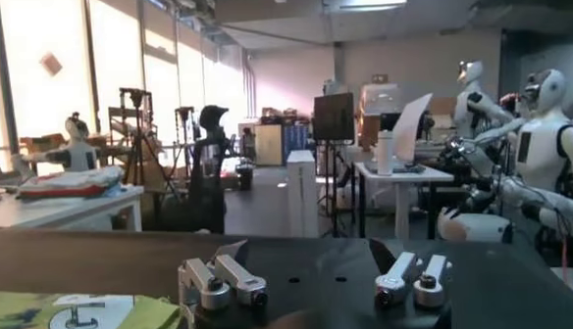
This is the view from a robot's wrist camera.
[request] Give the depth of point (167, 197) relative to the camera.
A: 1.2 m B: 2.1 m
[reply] B: 2.1 m
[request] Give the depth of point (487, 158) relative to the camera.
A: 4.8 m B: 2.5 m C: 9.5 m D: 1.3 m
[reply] B: 2.5 m
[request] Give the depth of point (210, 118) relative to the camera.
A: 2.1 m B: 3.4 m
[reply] A: 2.1 m
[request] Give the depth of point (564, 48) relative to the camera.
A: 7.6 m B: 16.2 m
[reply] A: 7.6 m
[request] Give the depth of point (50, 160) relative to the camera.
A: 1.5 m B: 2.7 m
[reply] B: 2.7 m
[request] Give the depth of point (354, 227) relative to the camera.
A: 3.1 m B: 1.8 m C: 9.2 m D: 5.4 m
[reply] A: 3.1 m
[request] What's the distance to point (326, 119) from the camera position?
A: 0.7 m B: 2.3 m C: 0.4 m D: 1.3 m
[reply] B: 2.3 m
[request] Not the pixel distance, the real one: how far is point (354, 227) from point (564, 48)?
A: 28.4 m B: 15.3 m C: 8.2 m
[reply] C: 8.2 m
